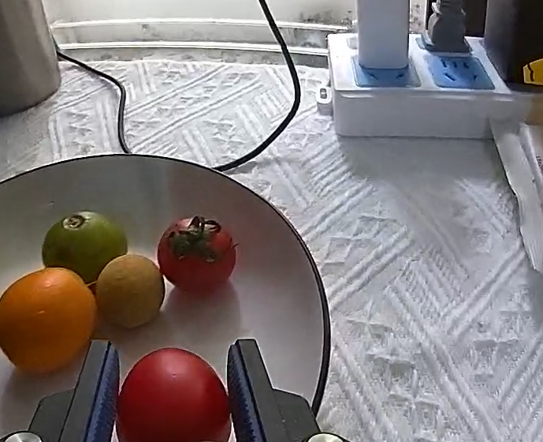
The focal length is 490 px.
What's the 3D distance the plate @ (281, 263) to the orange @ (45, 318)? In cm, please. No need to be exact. 8
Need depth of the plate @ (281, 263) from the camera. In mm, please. 164
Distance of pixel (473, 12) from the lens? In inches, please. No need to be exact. 10
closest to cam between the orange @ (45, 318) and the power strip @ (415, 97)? orange
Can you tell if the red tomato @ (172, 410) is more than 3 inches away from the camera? yes
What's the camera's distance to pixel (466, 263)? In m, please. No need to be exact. 0.19
